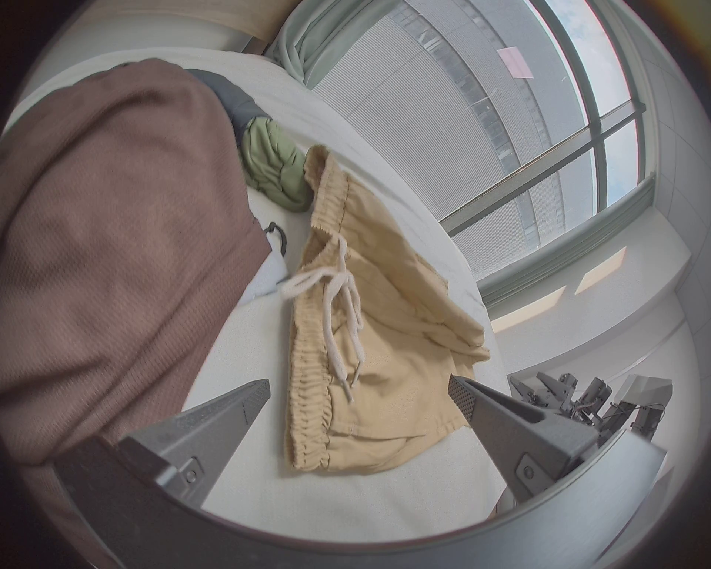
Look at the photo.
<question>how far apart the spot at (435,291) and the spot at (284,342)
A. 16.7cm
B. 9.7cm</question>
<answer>A. 16.7cm</answer>
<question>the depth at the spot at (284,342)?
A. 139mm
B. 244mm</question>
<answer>A. 139mm</answer>
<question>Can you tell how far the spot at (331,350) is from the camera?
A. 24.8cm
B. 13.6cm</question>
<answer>B. 13.6cm</answer>
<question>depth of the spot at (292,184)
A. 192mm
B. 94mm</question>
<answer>A. 192mm</answer>
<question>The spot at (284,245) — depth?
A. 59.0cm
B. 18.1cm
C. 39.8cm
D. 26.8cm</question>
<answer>B. 18.1cm</answer>
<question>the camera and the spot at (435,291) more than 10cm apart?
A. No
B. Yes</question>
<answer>B. Yes</answer>
